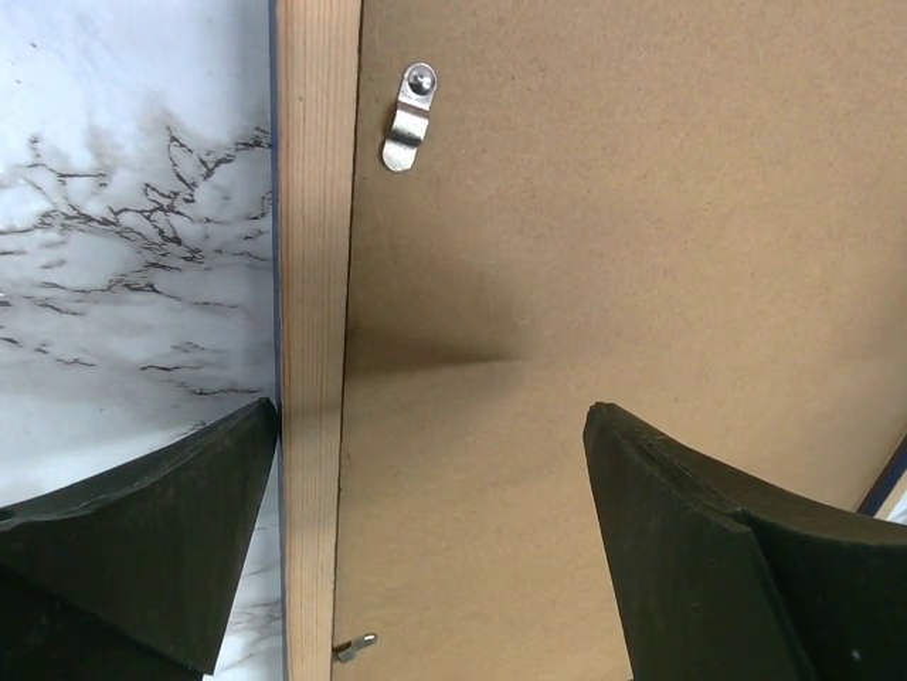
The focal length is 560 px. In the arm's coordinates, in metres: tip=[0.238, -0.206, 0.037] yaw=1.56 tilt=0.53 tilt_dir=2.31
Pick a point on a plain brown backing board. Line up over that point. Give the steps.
Plain brown backing board: pixel (646, 216)
Going straight down, the gripper lands at: (412, 383)
Gap right in the picture: about 0.075 m
Gap up in the picture: about 0.042 m
Picture right, in the arm's axes = (cos(yaw), sin(yaw)) = (cos(1.56), sin(1.56)) = (0.011, 1.000)
Picture up, in the arm's axes = (-sin(yaw), cos(yaw)) = (-1.000, 0.011)
Move = gap right * picture right + gap up * picture up = 0.075 * (0.011, 1.000) + 0.042 * (-1.000, 0.011) = (-0.041, 0.075) m
New position = tip + move = (0.238, -0.206) + (-0.041, 0.075) = (0.197, -0.131) m
Length of the move = sqrt((-0.041)^2 + 0.075^2) = 0.085 m
Lined up to begin with (within 0.02 m)? 0.085 >= 0.02, so no
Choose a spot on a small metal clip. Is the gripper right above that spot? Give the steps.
Small metal clip: pixel (420, 78)
Going straight down, the gripper lands at: (412, 383)
Gap right in the picture: about 0.005 m
Gap up in the picture: about 0.081 m
Picture right, in the arm's axes = (cos(yaw), sin(yaw)) = (cos(1.56), sin(1.56)) = (0.011, 1.000)
Picture up, in the arm's axes = (-sin(yaw), cos(yaw)) = (-1.000, 0.011)
Move = gap right * picture right + gap up * picture up = 0.005 * (0.011, 1.000) + 0.081 * (-1.000, 0.011) = (-0.081, 0.006) m
New position = tip + move = (0.238, -0.206) + (-0.081, 0.006) = (0.157, -0.200) m
Length of the move = sqrt((-0.081)^2 + 0.006^2) = 0.081 m
Lined up (within 0.02 m)? 0.081 >= 0.02, so no
